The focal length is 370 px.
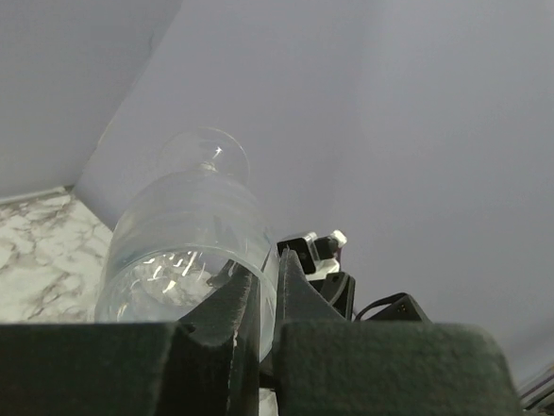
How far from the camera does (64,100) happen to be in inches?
27.35

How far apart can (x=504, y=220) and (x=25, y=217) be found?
92.3cm

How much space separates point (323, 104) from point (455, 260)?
0.40m

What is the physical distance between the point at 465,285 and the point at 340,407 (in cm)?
77.7

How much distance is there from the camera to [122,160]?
0.88 metres

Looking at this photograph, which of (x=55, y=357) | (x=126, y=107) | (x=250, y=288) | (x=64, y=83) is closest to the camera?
(x=55, y=357)

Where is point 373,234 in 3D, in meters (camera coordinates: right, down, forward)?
(0.193, 0.053, 0.734)

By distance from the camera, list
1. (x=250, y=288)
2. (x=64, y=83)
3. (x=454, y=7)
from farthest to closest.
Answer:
(x=64, y=83) → (x=454, y=7) → (x=250, y=288)

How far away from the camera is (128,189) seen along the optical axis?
2.906 feet

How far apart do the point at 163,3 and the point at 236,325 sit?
78.6 cm

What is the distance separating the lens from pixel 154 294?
14.2 centimetres

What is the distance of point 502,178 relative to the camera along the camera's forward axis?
0.64m

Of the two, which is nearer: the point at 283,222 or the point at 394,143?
the point at 394,143

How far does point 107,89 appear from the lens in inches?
30.08

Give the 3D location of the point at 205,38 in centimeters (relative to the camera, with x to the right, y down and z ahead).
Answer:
(-14.4, -34.2, 74.9)

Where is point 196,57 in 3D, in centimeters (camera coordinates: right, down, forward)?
(-16.4, -31.0, 76.4)

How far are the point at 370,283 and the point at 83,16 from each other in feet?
2.30

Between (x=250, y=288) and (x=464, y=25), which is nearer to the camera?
(x=250, y=288)

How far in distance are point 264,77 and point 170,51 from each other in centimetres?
21.6

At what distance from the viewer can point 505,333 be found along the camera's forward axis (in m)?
0.70

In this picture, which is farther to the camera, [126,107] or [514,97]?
[126,107]

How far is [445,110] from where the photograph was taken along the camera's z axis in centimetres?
64.7

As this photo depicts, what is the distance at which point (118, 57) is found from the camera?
72.0 cm
